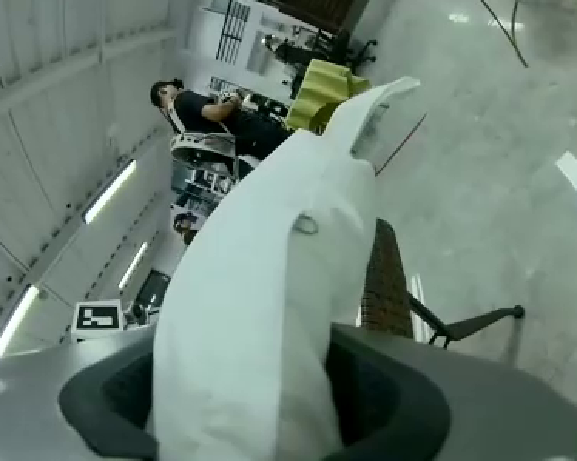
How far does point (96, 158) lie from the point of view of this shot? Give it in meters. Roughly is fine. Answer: 2.4 m, roughly.
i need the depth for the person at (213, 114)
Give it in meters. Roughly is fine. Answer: 1.2 m, roughly.
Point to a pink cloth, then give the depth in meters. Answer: I can't tell, because I don't see any pink cloth.
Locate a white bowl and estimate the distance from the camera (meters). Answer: I can't spot any white bowl.
